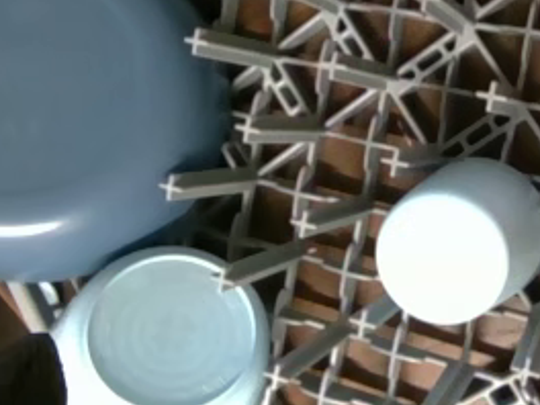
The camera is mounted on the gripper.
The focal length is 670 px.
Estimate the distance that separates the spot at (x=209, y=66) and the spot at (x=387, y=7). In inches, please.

4.1 in

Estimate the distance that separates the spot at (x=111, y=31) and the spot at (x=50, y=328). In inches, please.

6.4 in

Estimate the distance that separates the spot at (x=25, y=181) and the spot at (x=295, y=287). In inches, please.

6.3 in

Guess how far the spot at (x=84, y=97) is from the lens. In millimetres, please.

354 mm

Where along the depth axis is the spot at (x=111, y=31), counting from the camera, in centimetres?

35.6 cm

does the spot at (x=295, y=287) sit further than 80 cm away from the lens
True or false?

False

